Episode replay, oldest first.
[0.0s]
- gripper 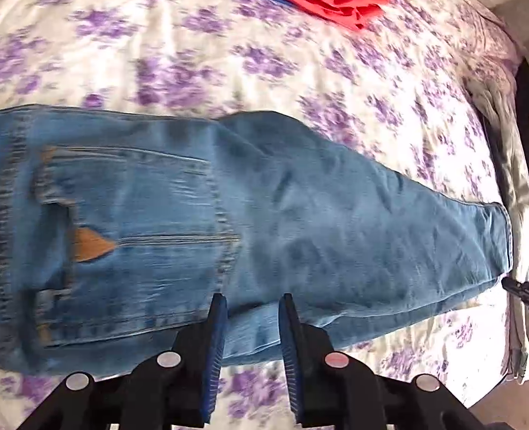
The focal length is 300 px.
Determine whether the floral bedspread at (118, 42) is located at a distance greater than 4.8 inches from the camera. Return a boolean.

true

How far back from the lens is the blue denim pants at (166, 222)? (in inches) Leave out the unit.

6.6

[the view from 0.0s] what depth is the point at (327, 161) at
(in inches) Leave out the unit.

8.7

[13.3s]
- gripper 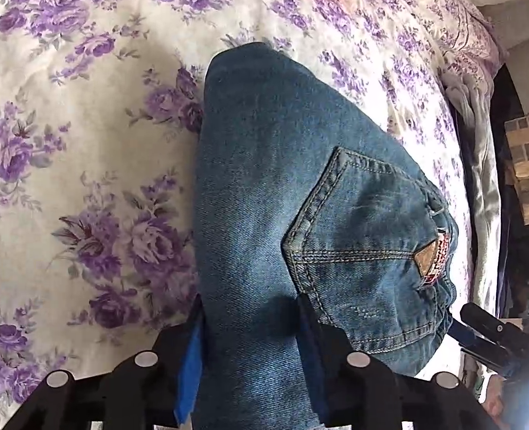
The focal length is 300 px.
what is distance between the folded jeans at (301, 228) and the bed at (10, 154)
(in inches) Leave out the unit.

5.4

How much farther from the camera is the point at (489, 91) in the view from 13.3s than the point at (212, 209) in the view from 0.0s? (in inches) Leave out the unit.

15.1

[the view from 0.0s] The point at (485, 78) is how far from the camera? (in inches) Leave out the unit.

22.5

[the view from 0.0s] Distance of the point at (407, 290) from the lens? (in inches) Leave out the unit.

9.7

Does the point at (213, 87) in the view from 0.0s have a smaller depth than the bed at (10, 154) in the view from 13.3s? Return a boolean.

false

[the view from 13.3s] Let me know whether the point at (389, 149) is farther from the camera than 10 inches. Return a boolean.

false

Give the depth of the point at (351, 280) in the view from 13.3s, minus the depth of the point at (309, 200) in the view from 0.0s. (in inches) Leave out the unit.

-3.2

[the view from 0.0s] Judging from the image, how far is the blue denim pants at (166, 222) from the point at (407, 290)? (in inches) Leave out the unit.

8.5

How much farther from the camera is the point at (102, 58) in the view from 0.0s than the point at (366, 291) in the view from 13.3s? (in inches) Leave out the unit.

1.8

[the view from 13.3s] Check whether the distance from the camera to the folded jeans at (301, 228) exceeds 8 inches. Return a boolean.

false

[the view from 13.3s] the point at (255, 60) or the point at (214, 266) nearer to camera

point at (214, 266)

